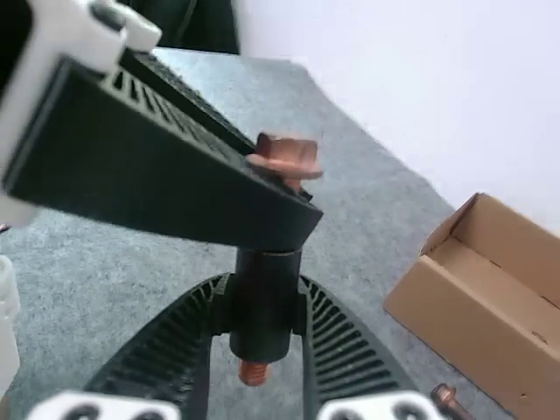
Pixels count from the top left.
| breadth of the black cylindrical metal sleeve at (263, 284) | 1.9 cm |
